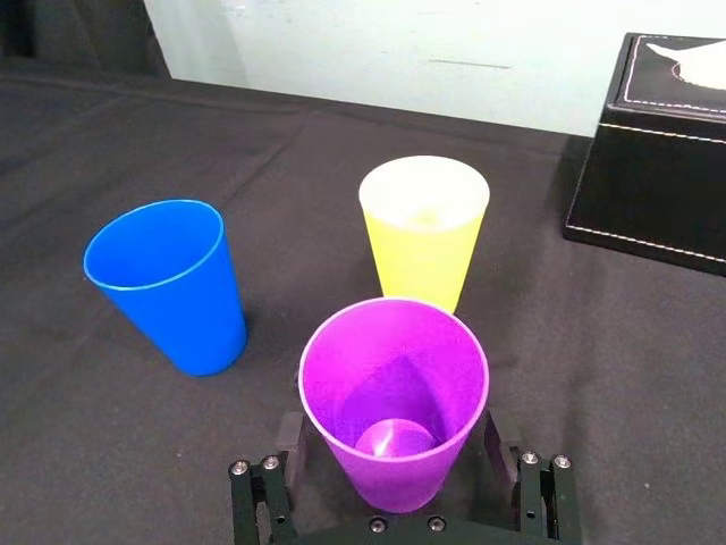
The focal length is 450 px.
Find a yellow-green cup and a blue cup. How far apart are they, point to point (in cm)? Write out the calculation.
Yellow-green cup: at (424, 203), depth ~ 25.3 cm
Blue cup: at (160, 260), depth ~ 24.4 cm
Offset across the image ~ 14.9 cm
Depth offset = 25.3 - 24.4 = 0.9 cm
Distance = sqrt(offset across the image**2 + depth offset**2) = sqrt(14.9**2 + 0.9**2) = 14.9 cm
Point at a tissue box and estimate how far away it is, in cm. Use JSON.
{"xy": [649, 199], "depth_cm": 26.4}
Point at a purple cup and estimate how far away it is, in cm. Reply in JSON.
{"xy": [394, 375], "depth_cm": 19.9}
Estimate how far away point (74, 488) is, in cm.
21.1
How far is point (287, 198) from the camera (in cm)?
36.7
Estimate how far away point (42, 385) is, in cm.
25.4
